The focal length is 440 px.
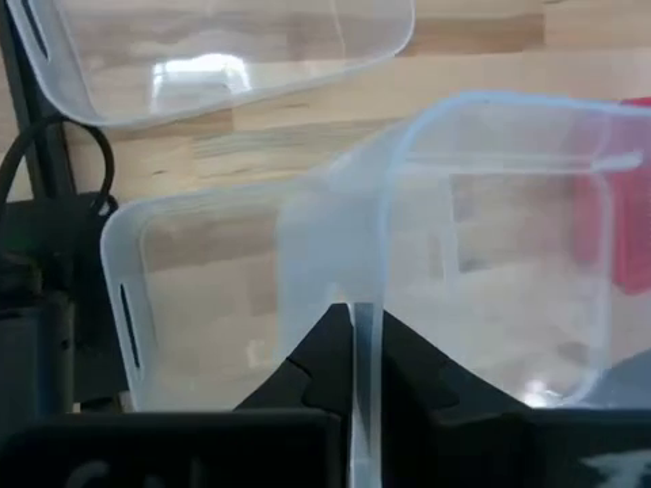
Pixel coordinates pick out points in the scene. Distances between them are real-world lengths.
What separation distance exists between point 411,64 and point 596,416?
1.103 feet

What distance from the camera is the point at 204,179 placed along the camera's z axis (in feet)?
0.96

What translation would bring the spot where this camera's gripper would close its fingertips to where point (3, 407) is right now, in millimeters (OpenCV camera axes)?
(-107, 30, 22)

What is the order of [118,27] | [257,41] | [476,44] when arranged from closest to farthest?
[118,27]
[257,41]
[476,44]

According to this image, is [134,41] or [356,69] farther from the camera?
[356,69]

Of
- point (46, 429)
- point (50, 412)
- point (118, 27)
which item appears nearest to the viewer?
point (46, 429)

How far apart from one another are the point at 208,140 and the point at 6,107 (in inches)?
4.62

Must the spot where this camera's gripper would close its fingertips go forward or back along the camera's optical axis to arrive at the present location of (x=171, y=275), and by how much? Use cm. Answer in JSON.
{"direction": "forward", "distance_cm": 18.3}

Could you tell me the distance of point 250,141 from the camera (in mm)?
301

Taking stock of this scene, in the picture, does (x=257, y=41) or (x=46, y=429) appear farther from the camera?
(x=257, y=41)

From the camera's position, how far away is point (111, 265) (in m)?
0.27

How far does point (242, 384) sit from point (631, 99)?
0.43 metres

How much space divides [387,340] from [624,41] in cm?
45.5

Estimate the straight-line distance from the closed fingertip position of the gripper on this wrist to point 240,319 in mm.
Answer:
216

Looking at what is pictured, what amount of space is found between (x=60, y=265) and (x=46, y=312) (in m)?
0.12

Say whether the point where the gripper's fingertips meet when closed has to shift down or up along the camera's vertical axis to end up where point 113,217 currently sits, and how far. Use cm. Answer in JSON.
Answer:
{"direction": "up", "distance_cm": 3.7}

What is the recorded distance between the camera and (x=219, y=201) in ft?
0.98

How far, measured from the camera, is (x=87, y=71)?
26.4 cm

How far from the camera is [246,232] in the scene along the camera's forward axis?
0.31 metres

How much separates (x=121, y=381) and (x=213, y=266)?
0.306ft

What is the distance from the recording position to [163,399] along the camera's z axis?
30.1 centimetres

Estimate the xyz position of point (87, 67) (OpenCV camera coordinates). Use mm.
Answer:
(-146, -108, 264)

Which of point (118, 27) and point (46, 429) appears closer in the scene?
point (46, 429)

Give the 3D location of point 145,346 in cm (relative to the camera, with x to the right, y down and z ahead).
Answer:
(-12.2, 6.9, 29.2)

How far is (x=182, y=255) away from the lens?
0.964 feet

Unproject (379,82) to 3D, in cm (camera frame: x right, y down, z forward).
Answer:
(3.9, -12.0, 32.7)

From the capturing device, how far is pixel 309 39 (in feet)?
1.00
